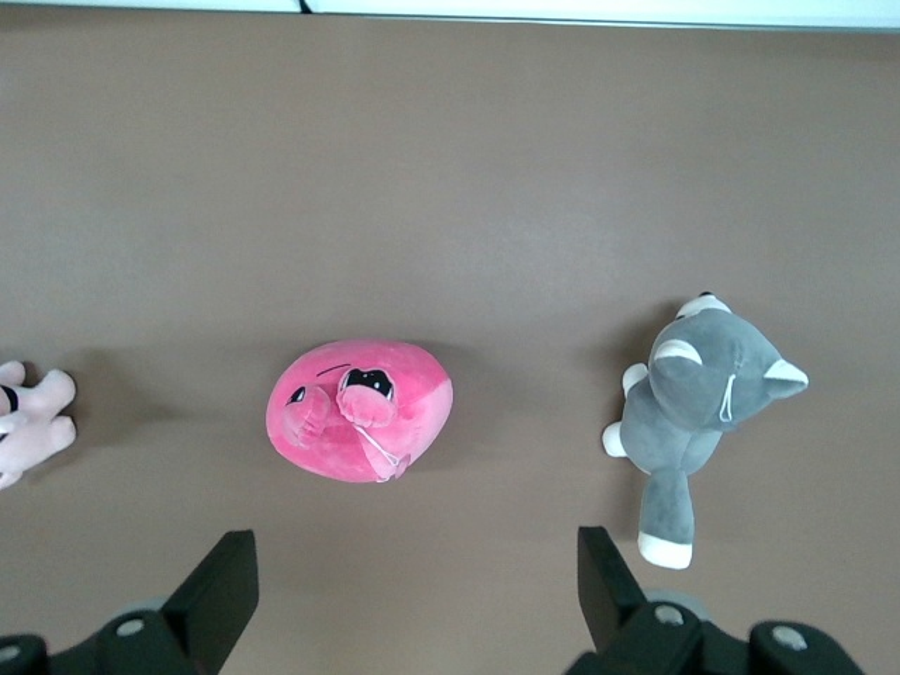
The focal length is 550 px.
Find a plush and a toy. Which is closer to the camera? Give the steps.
Plush: at (357, 408), depth: about 45.3 cm
Toy: at (35, 432), depth: about 59.5 cm
Comparison: 45.3 < 59.5
Closer to the camera: plush
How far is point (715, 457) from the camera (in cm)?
64.4
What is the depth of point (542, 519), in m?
0.654
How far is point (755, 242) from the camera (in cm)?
62.2
